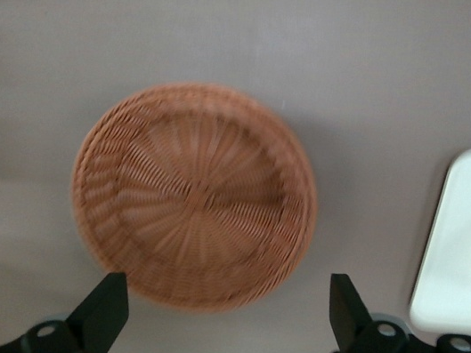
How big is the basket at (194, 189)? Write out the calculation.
Physical size ≈ 28.9 cm
Edge pixels: (72, 197), (315, 197)
Size in pixels = 315 − 72 = 243 px
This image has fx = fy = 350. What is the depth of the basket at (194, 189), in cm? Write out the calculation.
Depth = focal length × physical size ÷ size in pixels = 350 × 28.9 ÷ 243 = 41.6 cm
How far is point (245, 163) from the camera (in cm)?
44.1
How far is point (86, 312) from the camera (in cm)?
11.5
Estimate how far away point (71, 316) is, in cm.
11.4
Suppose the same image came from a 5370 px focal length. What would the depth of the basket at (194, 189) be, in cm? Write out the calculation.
Depth = focal length × physical size ÷ size in pixels = 5370 × 28.9 ÷ 243 = 638.7 cm
